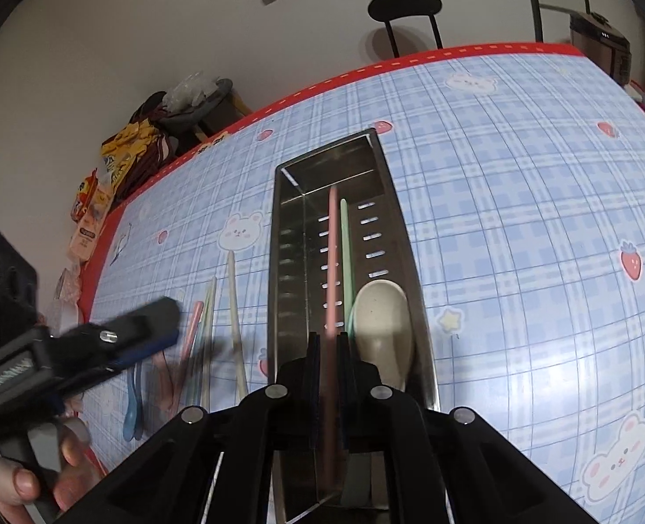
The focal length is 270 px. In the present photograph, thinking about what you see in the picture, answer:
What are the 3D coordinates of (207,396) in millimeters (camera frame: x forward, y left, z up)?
(216, 109, -125)

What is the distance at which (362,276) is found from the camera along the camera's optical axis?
0.199 meters

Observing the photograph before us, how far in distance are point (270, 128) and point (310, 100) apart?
7.5 cm

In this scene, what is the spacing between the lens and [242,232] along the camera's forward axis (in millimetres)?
287

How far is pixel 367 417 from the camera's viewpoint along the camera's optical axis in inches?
2.78

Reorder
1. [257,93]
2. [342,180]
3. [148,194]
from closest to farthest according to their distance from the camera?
[342,180], [148,194], [257,93]

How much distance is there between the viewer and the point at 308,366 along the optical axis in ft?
0.304

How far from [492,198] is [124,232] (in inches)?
26.98

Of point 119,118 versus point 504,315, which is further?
point 119,118

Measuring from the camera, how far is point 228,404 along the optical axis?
8.00 inches

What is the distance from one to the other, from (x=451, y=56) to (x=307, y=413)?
446mm

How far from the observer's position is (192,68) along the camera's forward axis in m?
0.876

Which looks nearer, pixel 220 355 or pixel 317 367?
pixel 317 367

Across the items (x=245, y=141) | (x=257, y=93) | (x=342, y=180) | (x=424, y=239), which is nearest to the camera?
(x=424, y=239)

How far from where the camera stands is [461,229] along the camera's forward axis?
17.9 centimetres

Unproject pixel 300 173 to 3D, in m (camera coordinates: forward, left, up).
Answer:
(0.241, 0.021, 0.082)

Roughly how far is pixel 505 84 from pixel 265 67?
41.24 inches

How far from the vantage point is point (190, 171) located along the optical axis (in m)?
0.444

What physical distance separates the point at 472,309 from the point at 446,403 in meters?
0.062

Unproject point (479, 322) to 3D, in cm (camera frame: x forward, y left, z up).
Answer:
(14.8, -9.9, -3.8)

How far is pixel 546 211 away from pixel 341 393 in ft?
0.637

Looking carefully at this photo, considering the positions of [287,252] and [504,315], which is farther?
[287,252]

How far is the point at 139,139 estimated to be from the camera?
766 millimetres
